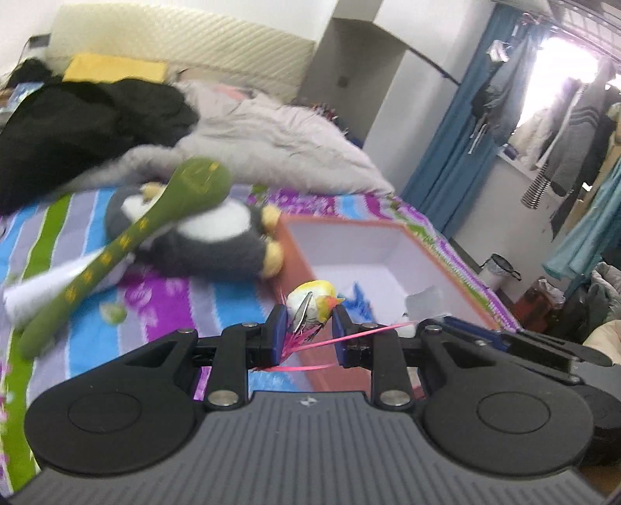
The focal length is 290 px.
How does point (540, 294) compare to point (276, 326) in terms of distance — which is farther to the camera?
point (540, 294)

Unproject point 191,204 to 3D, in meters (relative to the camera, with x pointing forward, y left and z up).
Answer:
(0.413, 0.180, 0.061)

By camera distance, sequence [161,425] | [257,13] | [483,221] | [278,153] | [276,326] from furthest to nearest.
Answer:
[483,221] > [257,13] > [278,153] > [276,326] > [161,425]

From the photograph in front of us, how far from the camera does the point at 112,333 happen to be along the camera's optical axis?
1.023ft

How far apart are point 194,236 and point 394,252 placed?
17.28 inches

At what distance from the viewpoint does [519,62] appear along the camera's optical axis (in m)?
0.965

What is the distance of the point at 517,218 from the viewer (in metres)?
1.868

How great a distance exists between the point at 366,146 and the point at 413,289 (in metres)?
1.639

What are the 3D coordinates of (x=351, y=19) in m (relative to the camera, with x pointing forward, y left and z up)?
(1.477, -0.268, 1.477)

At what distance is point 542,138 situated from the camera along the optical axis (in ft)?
3.771

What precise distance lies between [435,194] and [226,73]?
188.9 cm

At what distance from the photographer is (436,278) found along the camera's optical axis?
21.45 inches

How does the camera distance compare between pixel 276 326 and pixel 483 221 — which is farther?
pixel 483 221

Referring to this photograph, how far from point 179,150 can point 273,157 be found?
0.252 m

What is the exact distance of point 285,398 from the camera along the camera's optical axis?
0.060m

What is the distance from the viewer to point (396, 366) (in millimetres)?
74

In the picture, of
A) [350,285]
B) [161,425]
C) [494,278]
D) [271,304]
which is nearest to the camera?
[161,425]

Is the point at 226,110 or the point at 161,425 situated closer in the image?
the point at 161,425

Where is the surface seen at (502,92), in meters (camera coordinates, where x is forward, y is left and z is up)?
(1.076, -0.963, 0.762)

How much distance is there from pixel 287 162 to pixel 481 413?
765 mm

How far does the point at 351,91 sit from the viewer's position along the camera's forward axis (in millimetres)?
2031

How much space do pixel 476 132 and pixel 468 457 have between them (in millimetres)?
2208

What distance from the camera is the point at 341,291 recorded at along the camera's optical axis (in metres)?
0.557
